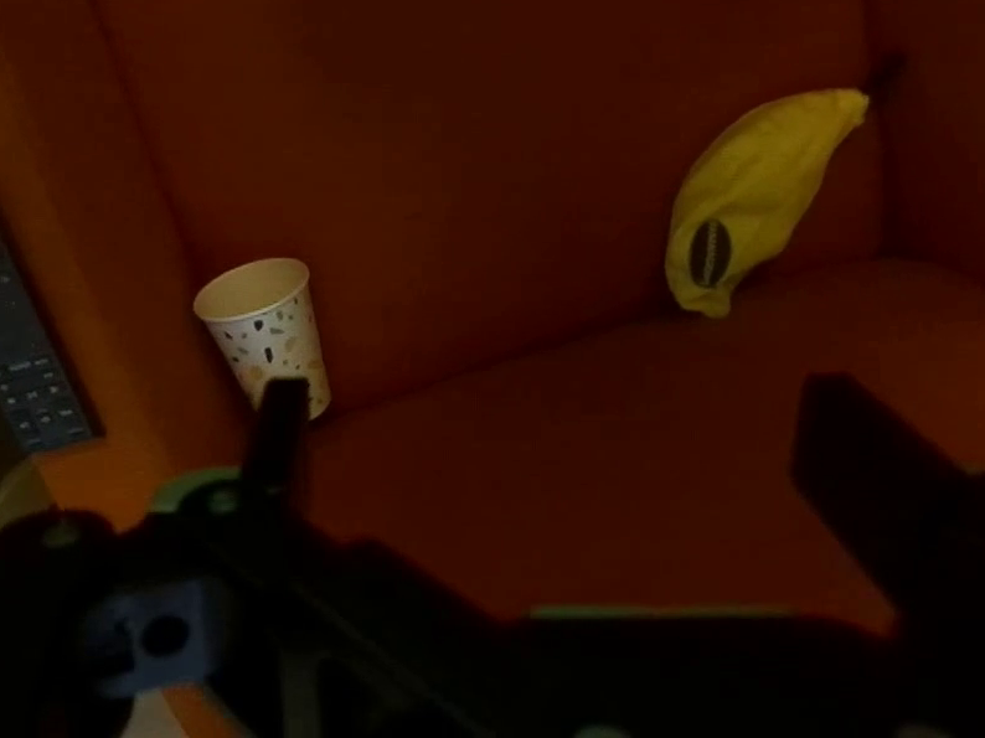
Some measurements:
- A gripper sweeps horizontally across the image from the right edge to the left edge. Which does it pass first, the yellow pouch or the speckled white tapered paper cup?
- the yellow pouch
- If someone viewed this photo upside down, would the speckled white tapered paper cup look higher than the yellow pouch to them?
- yes
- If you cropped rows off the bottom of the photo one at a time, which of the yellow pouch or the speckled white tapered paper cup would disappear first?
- the speckled white tapered paper cup
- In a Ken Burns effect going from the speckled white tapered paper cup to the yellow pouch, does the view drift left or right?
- right
